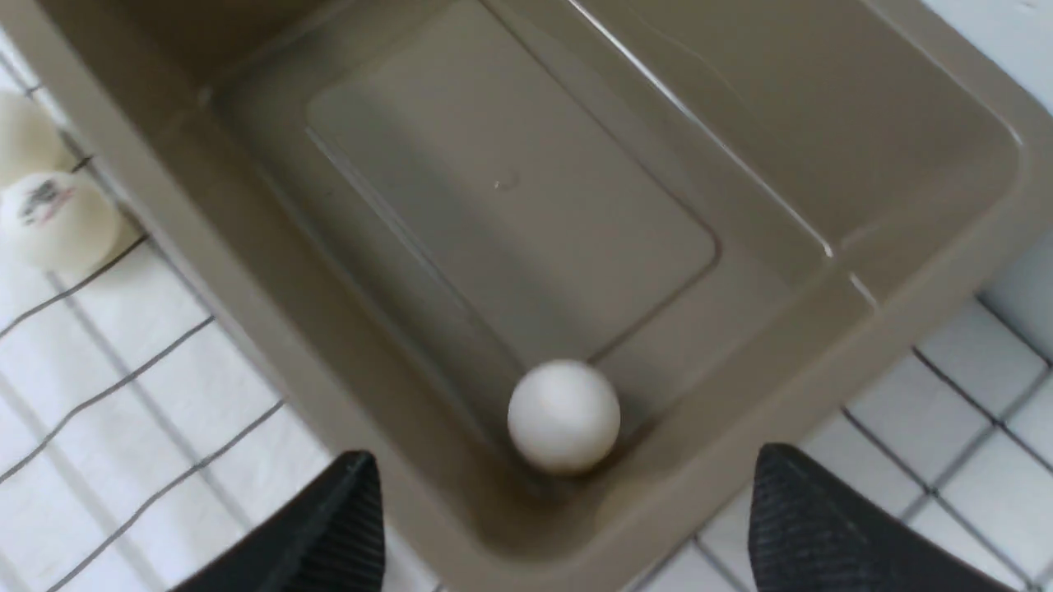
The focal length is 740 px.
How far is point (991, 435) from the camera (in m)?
0.29
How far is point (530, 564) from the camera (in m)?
0.20
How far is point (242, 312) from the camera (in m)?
0.21
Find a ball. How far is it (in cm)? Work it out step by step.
Position in the image: (564, 413)
Opposite edges: (564, 360), (564, 474)
Size in the image = 474 − 360 = 114 px
Physical size ≈ 3.9 cm
Depth = focal length × physical size / size in the image = 740 × 3.9 / 114 = 25.3 cm
